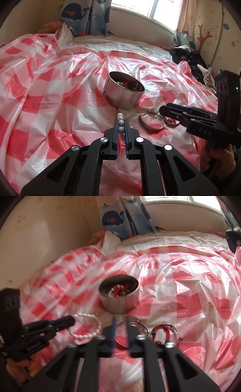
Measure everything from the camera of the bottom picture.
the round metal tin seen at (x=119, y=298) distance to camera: 18.1 cm
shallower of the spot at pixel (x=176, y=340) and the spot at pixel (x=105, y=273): the spot at pixel (x=176, y=340)
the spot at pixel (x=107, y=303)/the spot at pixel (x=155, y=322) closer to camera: the spot at pixel (x=155, y=322)
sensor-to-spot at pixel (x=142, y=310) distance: 19.4 cm
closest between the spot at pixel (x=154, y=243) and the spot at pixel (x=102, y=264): the spot at pixel (x=102, y=264)
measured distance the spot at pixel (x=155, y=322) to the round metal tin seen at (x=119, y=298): 8.4 cm
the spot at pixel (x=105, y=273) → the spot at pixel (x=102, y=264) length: 11.1 cm
